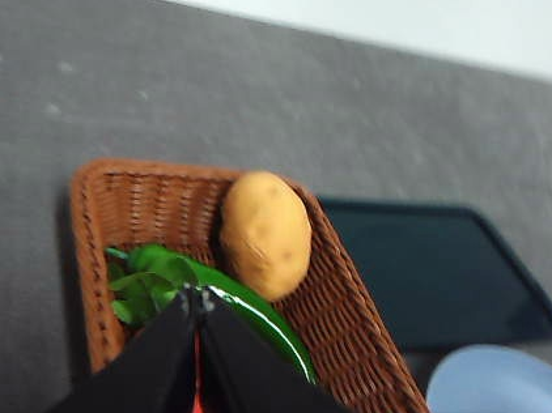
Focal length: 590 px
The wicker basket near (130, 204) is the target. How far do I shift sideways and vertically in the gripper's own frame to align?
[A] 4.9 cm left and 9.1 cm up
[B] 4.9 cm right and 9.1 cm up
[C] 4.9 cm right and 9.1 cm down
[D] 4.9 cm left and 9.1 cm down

D

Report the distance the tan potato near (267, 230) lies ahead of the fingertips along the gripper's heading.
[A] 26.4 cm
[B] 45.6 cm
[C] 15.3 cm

A

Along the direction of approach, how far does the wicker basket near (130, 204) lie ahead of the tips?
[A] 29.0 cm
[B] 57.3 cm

A

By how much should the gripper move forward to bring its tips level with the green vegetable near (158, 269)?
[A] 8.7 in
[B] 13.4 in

A

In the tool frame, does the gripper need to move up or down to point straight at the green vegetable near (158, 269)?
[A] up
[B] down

B

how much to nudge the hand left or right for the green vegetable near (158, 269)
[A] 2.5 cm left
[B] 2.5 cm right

A

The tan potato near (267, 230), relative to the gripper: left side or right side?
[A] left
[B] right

B

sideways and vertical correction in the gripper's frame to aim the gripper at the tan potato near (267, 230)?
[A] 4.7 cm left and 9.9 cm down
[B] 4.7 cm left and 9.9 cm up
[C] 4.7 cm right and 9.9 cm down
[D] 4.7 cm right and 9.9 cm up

C

